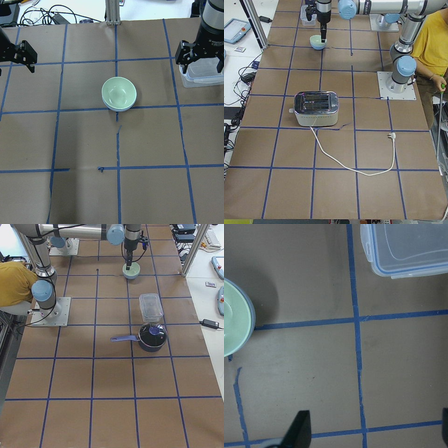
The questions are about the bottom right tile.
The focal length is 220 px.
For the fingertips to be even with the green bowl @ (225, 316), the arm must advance 0.24 m.
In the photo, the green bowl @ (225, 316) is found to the left of the gripper.
